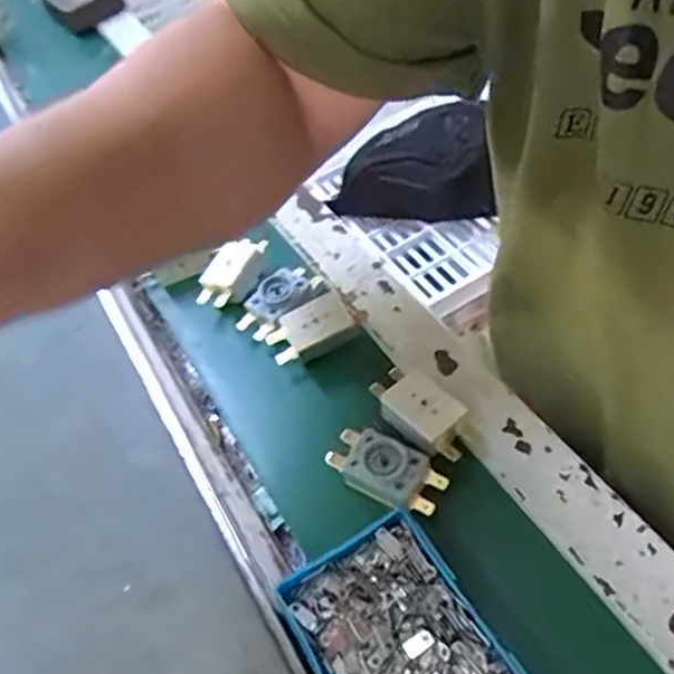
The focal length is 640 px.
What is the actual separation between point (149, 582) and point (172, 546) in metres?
0.020

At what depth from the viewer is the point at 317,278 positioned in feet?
1.360

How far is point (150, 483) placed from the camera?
322mm

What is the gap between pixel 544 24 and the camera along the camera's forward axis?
25.3 centimetres

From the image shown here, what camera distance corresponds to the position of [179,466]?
1.076ft

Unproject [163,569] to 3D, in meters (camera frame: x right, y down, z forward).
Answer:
(-0.080, 0.107, 0.290)

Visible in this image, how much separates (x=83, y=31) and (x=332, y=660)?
67.0 cm

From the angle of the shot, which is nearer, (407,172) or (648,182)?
(648,182)

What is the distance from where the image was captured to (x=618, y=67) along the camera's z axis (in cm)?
23.1

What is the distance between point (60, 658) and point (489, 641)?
0.599 feet

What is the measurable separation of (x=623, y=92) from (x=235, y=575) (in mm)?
252

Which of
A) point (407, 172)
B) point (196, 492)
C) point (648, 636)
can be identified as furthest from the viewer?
point (407, 172)

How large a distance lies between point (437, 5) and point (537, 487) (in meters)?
0.221

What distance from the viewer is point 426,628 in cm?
27.2

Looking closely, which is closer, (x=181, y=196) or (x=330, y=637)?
(x=181, y=196)

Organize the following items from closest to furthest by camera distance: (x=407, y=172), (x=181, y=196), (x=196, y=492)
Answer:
(x=181, y=196), (x=196, y=492), (x=407, y=172)

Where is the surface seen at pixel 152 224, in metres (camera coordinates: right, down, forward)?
(-0.068, -0.042, 0.235)

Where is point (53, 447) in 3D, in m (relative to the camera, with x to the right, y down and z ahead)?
(-0.145, 0.057, 0.321)

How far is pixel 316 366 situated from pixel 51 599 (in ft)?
0.602

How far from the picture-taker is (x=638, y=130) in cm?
24.5

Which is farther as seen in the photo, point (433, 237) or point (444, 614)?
point (433, 237)

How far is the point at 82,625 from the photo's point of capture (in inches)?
10.89

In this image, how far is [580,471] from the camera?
0.316m
